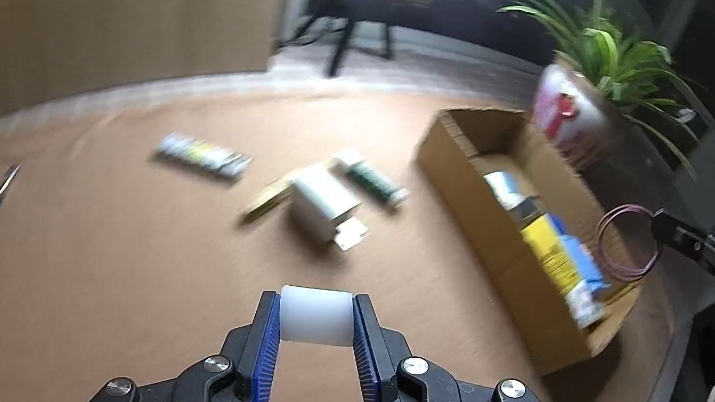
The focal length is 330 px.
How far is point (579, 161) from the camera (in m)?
0.35
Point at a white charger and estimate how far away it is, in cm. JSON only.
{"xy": [321, 201], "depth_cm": 23.0}
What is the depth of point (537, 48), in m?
0.67
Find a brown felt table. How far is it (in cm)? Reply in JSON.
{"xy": [101, 332], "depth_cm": 17.2}
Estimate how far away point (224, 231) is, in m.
0.24
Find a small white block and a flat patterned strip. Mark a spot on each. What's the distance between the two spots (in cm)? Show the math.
Small white block: pixel (314, 316), depth ≈ 11.0 cm
Flat patterned strip: pixel (202, 156), depth ≈ 26.3 cm
Gap across the image ≈ 12.8 cm
Depth gap = 26.3 − 11.0 = 15.3 cm
Total distance = √(gap across the image² + depth gap²) = √(12.8² + 15.3²) = 19.9 cm
